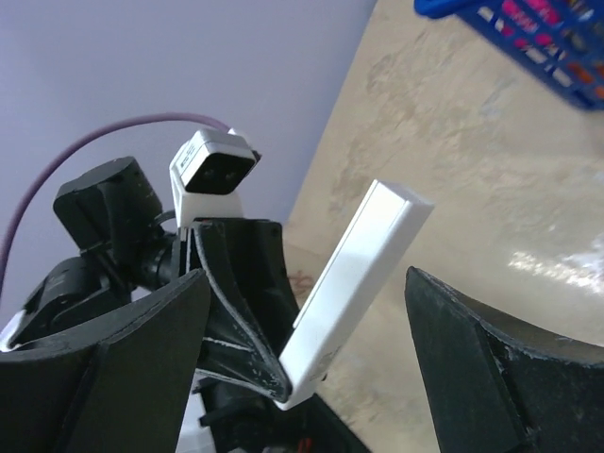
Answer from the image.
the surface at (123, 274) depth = 12.2 in.
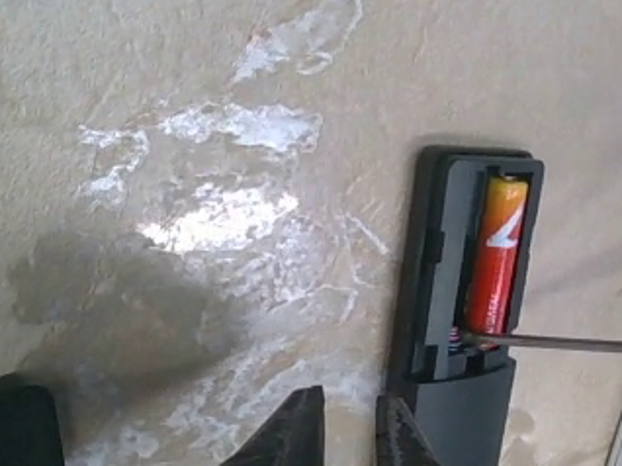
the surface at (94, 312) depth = 5.9 in.
